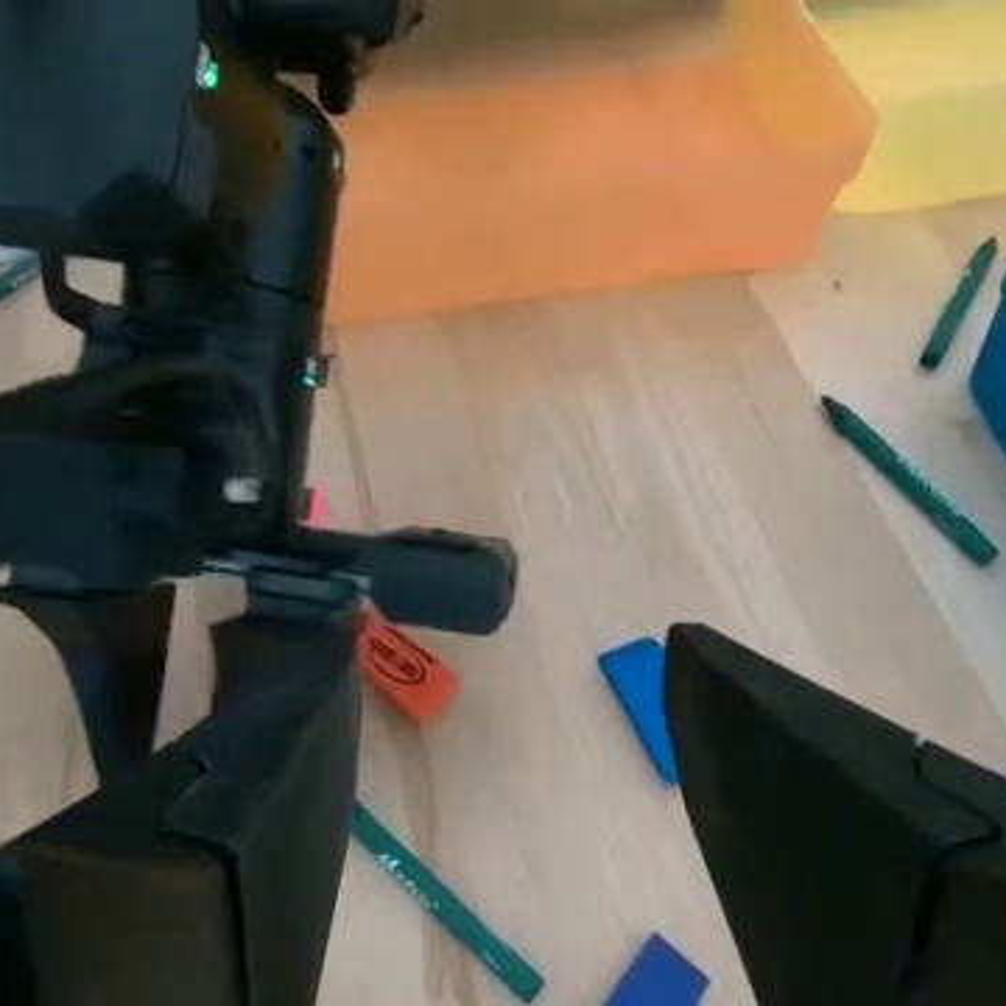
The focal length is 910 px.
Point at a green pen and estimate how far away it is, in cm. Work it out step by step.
Location: (862, 437)
Edges: (822, 398), (992, 560)
Span in the image = sqrt((992 - 822)^2 + (560 - 398)^2) = 235 px
Physical span ≈ 8.7 cm
Depth = focal length * physical span / span in the image = 910 * 8.7 / 235 = 33.7 cm
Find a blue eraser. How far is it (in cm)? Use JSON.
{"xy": [632, 666], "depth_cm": 30.7}
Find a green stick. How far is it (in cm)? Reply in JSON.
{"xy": [973, 275], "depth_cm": 39.8}
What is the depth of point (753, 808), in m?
0.083
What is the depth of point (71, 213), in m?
0.166
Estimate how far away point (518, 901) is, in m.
0.272
